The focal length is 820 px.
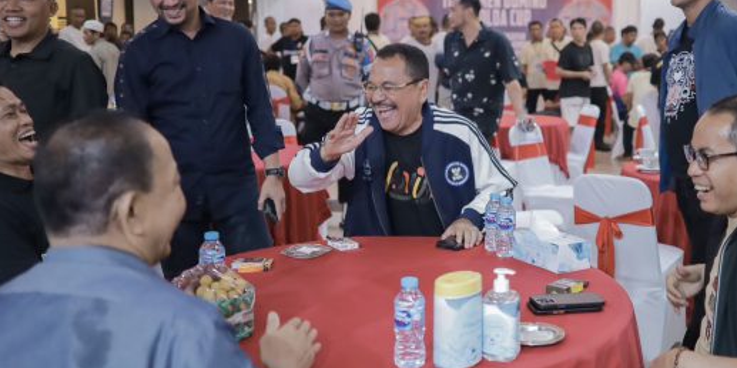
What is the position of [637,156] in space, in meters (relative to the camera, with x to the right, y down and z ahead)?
(1.51, -0.16, 4.54)

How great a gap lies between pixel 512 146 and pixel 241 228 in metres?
3.10

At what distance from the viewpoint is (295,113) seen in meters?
7.64

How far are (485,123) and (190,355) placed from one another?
4.57 m

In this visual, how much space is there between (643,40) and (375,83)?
456 inches

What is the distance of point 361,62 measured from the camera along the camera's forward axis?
585cm

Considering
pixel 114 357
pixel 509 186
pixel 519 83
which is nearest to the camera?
pixel 114 357

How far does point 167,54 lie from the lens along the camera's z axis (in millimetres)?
2908

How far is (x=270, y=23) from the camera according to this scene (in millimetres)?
13497

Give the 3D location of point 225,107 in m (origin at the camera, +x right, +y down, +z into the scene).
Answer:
(-0.51, -0.28, 2.96)

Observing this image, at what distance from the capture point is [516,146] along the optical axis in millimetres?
5196

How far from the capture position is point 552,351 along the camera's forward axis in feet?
5.20

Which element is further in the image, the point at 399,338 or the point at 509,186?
the point at 509,186

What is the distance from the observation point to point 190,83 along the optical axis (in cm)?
292

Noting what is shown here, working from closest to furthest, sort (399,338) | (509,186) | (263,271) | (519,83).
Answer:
1. (399,338)
2. (263,271)
3. (509,186)
4. (519,83)

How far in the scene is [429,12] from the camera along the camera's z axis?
1683cm

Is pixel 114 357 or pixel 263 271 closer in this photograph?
pixel 114 357

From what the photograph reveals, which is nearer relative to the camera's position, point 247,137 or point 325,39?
point 247,137

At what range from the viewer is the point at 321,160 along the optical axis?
269 centimetres

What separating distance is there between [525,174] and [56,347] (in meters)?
4.35

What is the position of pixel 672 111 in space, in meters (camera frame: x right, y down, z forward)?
(1.20, -0.28, 3.20)

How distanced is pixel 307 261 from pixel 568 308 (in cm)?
80

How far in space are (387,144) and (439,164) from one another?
211mm
